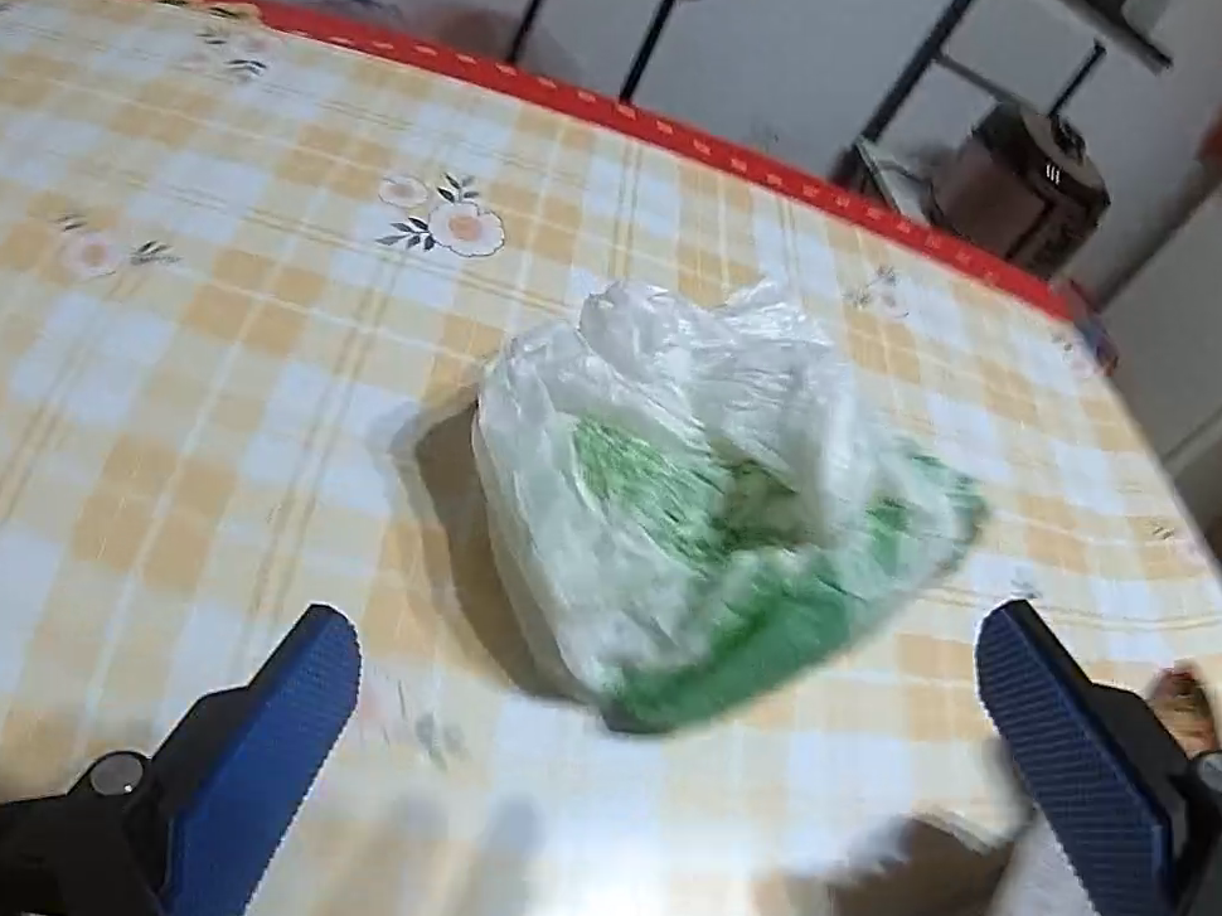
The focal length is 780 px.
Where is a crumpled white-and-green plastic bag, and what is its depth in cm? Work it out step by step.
Position in the image: (707, 499)
Edges: (596, 293), (813, 669)
Apparent size = sqrt((813 - 596)^2 + (669 - 293)^2) = 434 px
Physical size ≈ 14.5 cm
Depth = focal length * physical size / apparent size = 780 * 14.5 / 434 = 26.1 cm
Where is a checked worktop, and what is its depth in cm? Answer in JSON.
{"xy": [39, 345], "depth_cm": 22.3}
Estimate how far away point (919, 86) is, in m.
1.350
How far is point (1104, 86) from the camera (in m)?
1.363
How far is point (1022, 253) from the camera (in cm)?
119.0
